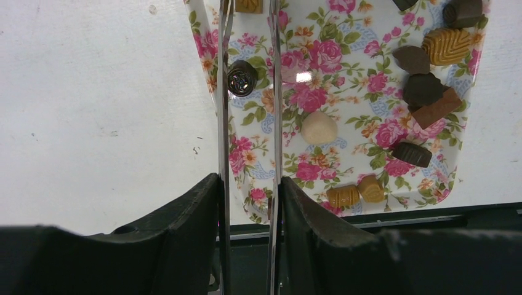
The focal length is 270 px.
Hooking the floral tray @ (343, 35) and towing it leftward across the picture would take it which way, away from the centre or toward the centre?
toward the centre

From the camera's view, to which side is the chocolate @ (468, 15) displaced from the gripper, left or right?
right

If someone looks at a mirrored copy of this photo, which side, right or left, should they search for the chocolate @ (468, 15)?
left

